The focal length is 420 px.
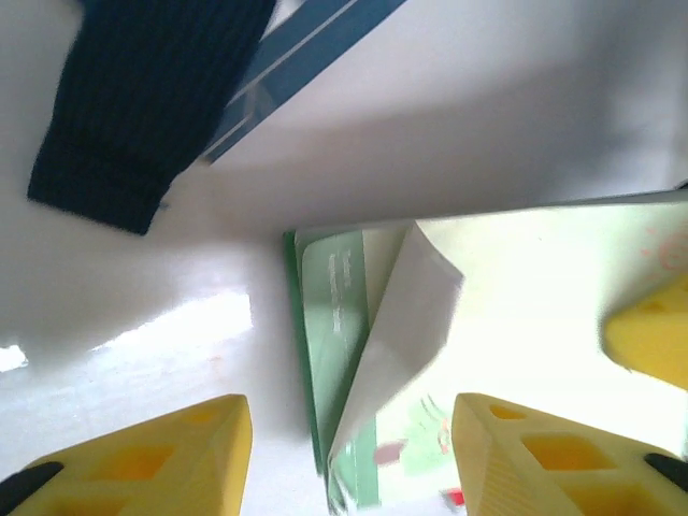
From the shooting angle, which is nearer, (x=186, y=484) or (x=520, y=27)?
(x=186, y=484)

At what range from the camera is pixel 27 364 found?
3.89 inches

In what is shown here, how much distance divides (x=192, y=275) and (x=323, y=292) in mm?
36

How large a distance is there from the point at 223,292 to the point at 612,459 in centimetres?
9.6

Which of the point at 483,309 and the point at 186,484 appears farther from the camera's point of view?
the point at 483,309

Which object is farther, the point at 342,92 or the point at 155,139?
the point at 342,92

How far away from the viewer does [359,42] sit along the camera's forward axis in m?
0.118

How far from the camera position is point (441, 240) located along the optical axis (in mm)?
106

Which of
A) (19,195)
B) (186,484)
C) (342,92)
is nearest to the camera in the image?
(186,484)

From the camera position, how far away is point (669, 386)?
0.442ft

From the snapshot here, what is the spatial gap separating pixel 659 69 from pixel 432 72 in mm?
151

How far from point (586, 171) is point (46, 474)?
0.224 meters

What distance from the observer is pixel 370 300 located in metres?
0.111

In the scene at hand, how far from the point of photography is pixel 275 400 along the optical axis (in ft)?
0.467

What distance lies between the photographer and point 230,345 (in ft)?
0.416

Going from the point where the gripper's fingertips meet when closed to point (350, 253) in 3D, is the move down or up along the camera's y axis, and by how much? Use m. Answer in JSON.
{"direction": "up", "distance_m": 0.036}

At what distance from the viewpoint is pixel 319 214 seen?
129mm

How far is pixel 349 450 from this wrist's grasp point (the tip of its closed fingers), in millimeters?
36

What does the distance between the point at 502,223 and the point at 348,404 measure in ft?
0.209

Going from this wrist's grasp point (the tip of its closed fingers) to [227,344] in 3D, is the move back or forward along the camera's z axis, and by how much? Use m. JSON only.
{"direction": "forward", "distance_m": 0.032}

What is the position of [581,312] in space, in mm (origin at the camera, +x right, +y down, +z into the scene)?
(68, 16, 120)

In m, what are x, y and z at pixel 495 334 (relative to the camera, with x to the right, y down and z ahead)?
(0.042, 0.022, 0.118)

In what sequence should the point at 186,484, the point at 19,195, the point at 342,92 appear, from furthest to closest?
the point at 342,92, the point at 19,195, the point at 186,484

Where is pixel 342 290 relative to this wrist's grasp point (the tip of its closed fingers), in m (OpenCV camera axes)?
(-0.002, -0.026, 0.015)

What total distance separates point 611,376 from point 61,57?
166mm

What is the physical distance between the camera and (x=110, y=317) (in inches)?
4.15

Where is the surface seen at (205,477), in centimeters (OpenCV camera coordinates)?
(-2.3, 3.6, 6.8)
